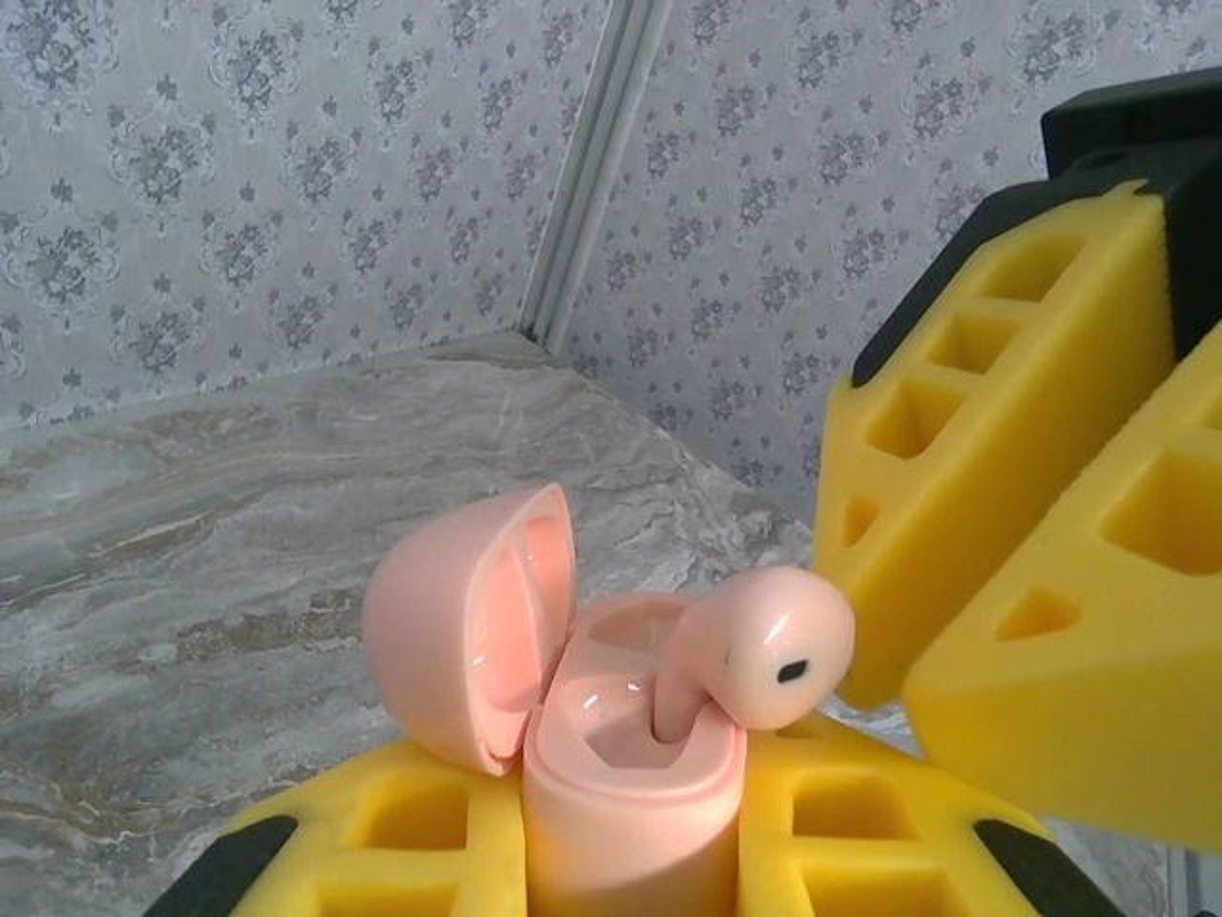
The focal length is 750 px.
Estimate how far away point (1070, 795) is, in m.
0.065
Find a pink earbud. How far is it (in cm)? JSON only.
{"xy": [764, 650], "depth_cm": 6.6}
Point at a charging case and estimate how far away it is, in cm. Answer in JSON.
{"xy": [631, 784], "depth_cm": 6.1}
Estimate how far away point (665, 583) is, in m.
0.552
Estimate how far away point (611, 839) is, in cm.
6.0
